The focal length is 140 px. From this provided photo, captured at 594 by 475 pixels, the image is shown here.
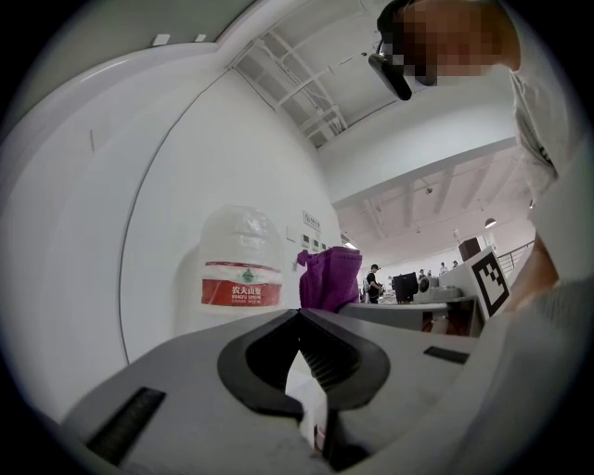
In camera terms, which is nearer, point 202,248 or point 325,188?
point 202,248

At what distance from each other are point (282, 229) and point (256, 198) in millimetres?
237

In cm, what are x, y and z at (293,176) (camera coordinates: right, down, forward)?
(-3.2, -52.7, 116.4)

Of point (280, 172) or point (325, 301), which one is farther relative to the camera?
point (280, 172)

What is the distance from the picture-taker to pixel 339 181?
1.795 m

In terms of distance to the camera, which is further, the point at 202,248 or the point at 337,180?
the point at 337,180

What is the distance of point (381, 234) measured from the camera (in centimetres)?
522.6

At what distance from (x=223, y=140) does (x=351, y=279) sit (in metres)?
0.895

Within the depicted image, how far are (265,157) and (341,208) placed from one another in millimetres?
1269

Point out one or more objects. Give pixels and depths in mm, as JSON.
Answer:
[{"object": "cloth", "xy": [327, 276], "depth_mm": 122}, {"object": "bottle", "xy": [242, 261], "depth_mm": 315}]

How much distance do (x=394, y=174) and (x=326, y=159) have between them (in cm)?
111.0

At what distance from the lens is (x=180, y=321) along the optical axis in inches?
12.40

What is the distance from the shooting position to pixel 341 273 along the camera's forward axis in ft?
0.391

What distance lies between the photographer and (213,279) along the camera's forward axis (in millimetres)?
282

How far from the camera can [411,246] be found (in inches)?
192.52

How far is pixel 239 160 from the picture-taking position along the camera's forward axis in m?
0.705

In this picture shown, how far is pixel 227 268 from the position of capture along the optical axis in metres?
0.296

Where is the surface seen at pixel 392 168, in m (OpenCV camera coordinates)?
(1.110, -0.804, 1.357)
